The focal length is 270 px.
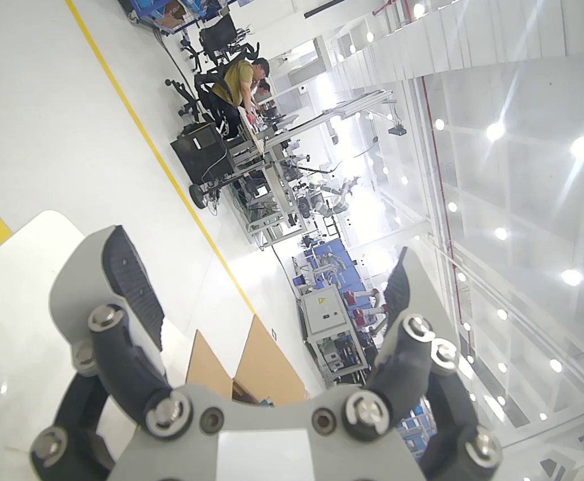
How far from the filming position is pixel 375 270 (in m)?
6.939

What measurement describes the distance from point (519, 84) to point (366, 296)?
4.061m

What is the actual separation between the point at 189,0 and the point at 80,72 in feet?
6.449

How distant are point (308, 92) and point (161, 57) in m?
3.882

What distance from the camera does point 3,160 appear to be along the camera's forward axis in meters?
0.865

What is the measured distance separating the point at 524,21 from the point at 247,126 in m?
2.632

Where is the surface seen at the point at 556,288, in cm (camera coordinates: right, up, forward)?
(391.5, -71.3, 398.0)

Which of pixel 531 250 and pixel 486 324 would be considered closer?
pixel 531 250

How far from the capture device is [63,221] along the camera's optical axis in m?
0.387

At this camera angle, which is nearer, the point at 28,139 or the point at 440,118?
the point at 28,139

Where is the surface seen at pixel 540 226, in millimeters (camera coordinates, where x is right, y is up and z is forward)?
(3528, 190, 3837)

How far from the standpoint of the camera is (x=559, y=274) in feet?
12.594

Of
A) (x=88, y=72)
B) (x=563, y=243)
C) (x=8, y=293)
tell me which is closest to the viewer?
(x=8, y=293)

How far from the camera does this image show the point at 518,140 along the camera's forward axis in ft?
11.702

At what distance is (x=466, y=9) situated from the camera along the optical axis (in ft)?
8.757

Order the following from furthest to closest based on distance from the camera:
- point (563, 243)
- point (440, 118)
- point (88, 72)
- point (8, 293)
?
1. point (440, 118)
2. point (563, 243)
3. point (88, 72)
4. point (8, 293)

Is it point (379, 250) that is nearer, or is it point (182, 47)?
point (182, 47)

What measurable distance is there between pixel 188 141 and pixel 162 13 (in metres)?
1.684

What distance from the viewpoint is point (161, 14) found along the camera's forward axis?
272.0cm

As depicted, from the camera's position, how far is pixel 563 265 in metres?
3.727

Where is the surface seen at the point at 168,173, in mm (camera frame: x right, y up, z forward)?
(-1057, 579, 2217)

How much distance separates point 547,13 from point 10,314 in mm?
3468

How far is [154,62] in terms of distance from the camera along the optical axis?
2.877 meters
